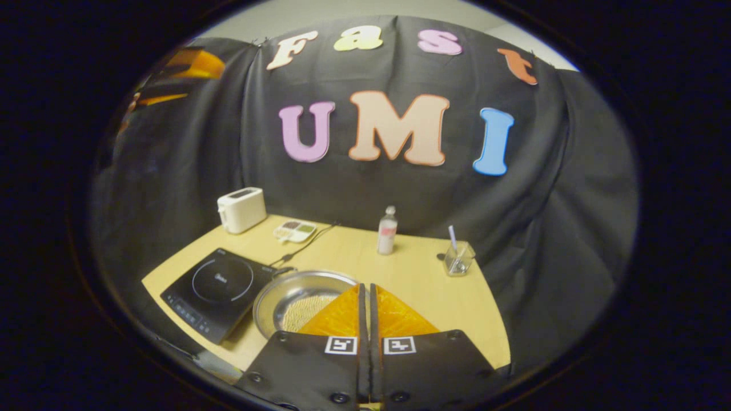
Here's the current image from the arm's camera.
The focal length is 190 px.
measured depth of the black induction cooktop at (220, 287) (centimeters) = 32
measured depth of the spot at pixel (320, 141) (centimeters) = 70
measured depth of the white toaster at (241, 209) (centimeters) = 66
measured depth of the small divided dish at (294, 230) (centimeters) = 75
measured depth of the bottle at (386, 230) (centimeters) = 64
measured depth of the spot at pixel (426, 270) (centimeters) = 59
